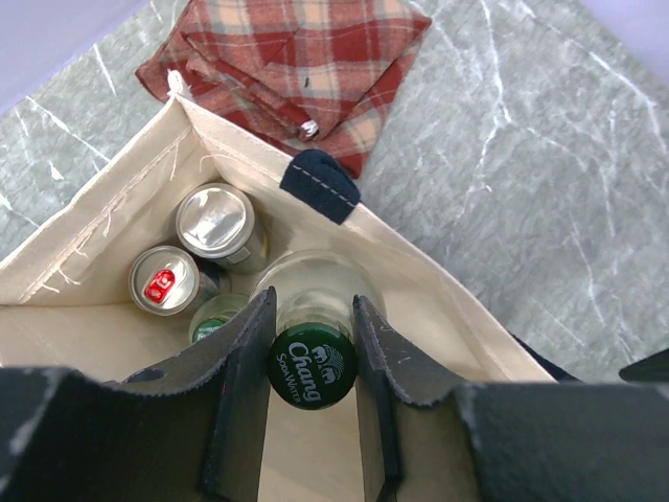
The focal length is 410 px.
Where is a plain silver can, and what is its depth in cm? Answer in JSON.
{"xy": [220, 227], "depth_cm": 29.0}
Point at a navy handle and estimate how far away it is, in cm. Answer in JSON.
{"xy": [315, 178], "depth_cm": 18.7}
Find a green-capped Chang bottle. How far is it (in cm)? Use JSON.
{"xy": [312, 361], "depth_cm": 8.6}
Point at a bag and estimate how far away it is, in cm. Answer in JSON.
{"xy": [68, 314], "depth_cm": 22.3}
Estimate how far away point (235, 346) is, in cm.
9.0
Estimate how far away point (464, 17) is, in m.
0.49
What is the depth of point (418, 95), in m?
0.47
